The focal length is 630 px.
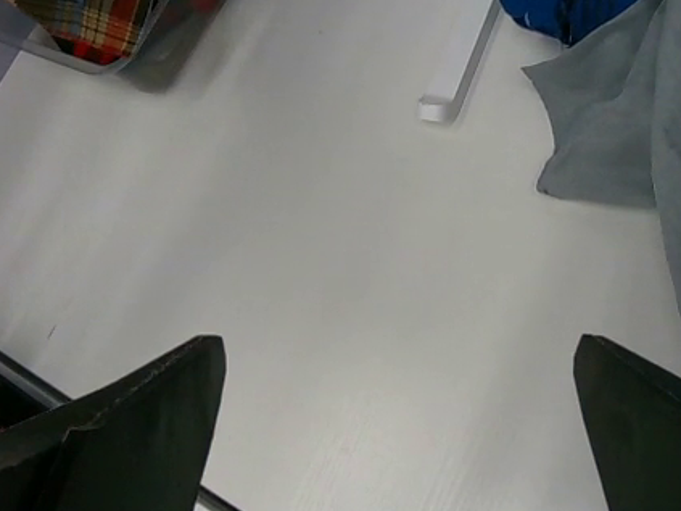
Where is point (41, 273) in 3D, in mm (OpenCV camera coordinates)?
(-308, 18, 682)

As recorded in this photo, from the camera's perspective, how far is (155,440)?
0.11 metres

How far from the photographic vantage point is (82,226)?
68.0 cm

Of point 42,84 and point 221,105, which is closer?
point 221,105

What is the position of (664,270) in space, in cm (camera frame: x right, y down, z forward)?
(23.8, 1.1, 44.2)

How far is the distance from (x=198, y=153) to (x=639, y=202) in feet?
1.38

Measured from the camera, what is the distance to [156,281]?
0.62 meters

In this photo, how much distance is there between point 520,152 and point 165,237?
34.8cm

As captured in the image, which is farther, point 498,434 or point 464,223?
point 464,223

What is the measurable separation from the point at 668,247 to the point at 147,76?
0.58 m

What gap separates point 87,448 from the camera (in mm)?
88

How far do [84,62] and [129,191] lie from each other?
13.1 cm

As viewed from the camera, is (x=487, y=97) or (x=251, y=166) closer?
(x=487, y=97)

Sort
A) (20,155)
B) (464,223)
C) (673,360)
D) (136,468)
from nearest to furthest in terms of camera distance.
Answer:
1. (136,468)
2. (673,360)
3. (464,223)
4. (20,155)

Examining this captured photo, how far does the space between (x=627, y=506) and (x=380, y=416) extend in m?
0.39

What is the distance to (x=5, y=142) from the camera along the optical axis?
30.35 inches

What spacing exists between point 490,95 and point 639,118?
0.538 ft

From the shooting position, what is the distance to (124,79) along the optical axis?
2.387ft

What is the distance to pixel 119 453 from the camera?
0.319 feet

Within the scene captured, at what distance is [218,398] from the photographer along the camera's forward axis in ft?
0.48

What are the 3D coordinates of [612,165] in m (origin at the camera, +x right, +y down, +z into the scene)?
(0.200, -0.066, 0.446)

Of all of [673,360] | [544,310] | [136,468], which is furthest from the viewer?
[544,310]

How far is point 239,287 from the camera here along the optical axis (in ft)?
1.91
